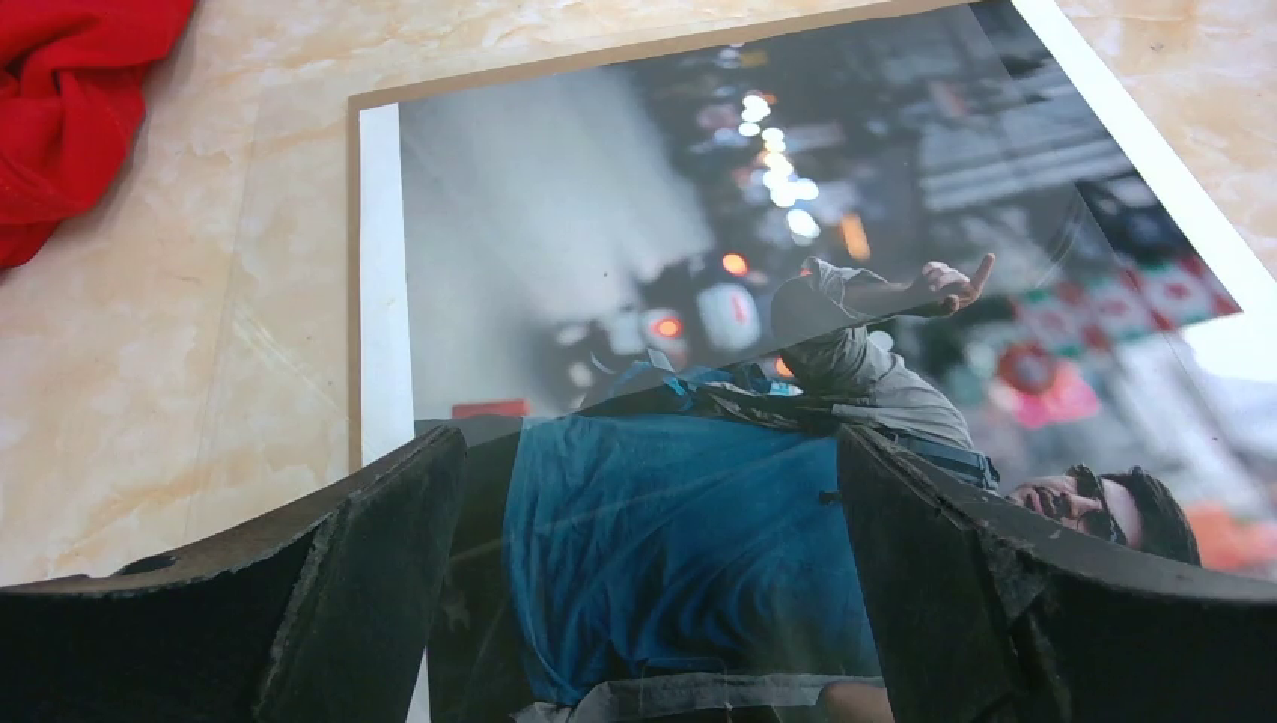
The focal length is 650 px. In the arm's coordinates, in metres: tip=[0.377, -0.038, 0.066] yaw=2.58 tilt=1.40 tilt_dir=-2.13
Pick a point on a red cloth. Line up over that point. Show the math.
Red cloth: pixel (82, 45)
Going straight down, the gripper lands at: (659, 507)
Gap right in the picture ≈ -0.217 m
Gap up in the picture ≈ 0.170 m
Picture right, in the arm's axes = (cos(yaw), sin(yaw)) = (cos(2.58), sin(2.58)) = (-0.846, 0.533)
Picture up, in the arm's axes = (-sin(yaw), cos(yaw)) = (-0.533, -0.846)
Move = gap right × picture right + gap up × picture up = -0.217 × (-0.846, 0.533) + 0.170 × (-0.533, -0.846) = (0.093, -0.259) m
Goal = tip + move = (0.377, -0.038) + (0.093, -0.259) = (0.470, -0.297) m
Length of the move = √(0.093² + (-0.259)²) = 0.275 m
Lined up before moving (within 0.02 m)? 0.275 ≥ 0.02, so no
